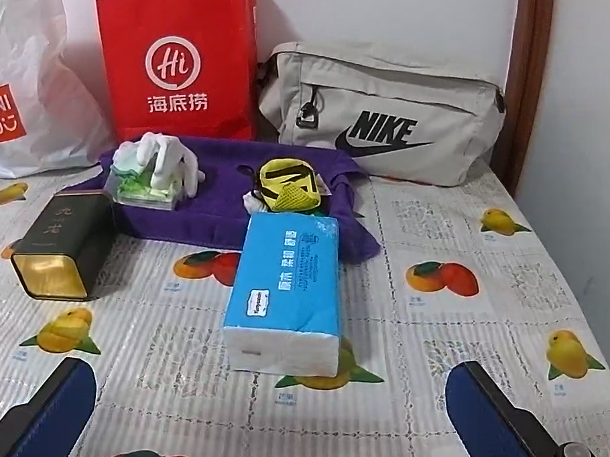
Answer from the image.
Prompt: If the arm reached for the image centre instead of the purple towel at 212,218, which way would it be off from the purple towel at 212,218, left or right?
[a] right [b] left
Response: a

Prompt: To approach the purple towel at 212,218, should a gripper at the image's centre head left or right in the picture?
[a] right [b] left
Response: b

